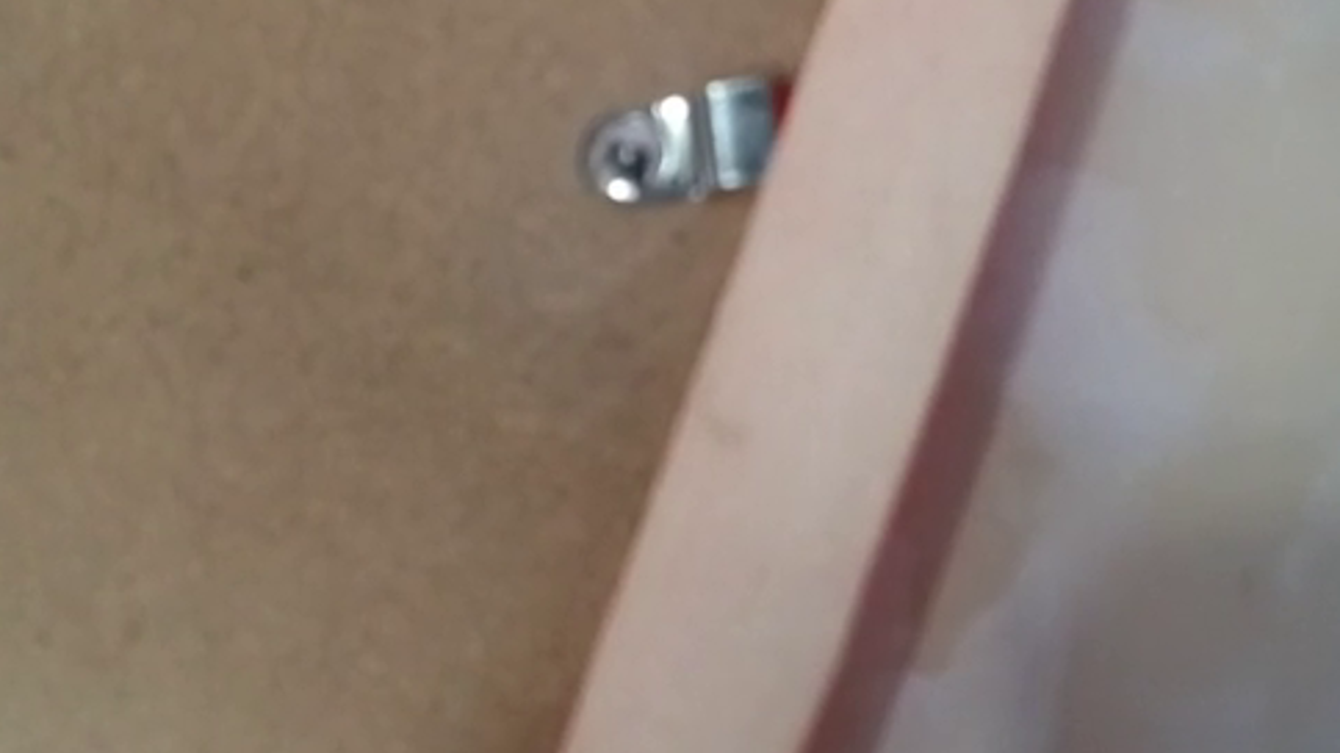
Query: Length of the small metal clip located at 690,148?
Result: 1.6 centimeters
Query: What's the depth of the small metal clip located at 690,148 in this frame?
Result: 10.7 centimeters
